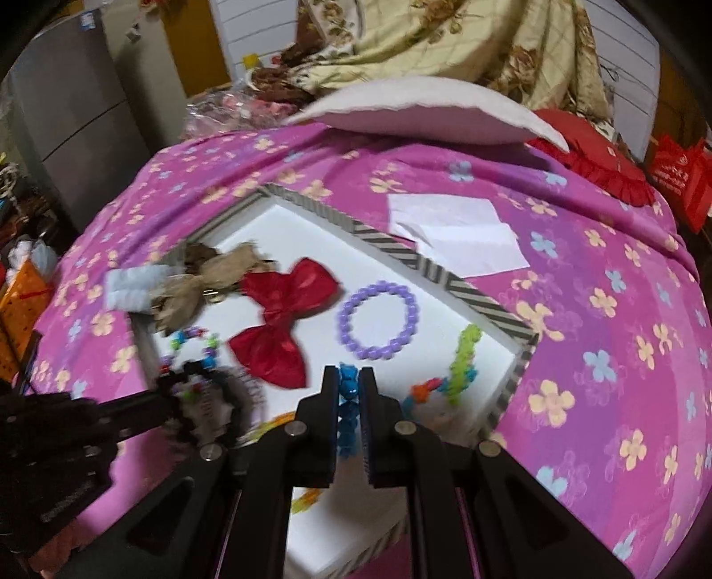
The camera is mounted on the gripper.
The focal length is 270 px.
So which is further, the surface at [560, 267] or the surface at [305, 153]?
the surface at [305, 153]
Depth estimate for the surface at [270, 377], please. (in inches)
approx. 7 inches
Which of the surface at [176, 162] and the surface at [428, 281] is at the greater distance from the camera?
the surface at [176, 162]
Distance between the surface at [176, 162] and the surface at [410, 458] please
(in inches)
approx. 31 inches
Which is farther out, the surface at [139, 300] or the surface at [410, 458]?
the surface at [139, 300]
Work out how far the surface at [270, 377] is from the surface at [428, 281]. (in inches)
approx. 6 inches
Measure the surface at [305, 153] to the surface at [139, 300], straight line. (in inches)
approx. 15 inches
